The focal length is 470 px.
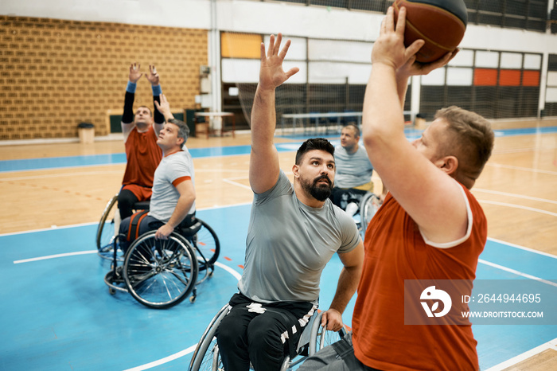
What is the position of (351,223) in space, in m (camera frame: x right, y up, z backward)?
(0.40, -0.21, -2.55)

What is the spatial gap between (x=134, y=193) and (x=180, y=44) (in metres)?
12.1

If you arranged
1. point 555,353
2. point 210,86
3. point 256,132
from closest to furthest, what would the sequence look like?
point 256,132, point 555,353, point 210,86

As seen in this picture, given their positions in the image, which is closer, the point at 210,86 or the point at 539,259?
the point at 539,259

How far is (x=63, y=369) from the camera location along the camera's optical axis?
2.92 metres

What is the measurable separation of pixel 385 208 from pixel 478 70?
77.8ft

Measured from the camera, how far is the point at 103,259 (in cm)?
492

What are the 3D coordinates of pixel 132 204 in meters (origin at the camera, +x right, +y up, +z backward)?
(-1.48, -0.19, -4.73)

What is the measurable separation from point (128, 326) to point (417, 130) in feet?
56.6

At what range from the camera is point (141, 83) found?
50.2 feet

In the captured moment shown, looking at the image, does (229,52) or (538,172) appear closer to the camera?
(538,172)

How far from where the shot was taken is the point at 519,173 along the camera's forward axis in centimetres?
1006

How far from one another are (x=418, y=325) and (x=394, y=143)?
0.57 m

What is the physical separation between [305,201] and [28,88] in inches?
544

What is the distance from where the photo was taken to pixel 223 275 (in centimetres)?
453

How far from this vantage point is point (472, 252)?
131 cm

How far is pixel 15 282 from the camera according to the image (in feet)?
14.0

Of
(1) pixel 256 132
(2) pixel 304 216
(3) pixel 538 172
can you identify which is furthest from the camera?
(3) pixel 538 172

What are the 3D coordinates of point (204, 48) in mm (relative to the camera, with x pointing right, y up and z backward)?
(-2585, 4742, -16250)

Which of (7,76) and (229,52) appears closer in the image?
(7,76)

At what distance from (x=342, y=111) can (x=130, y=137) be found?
14.8 metres

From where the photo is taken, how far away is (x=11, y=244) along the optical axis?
17.4ft

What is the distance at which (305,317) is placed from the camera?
7.79 feet
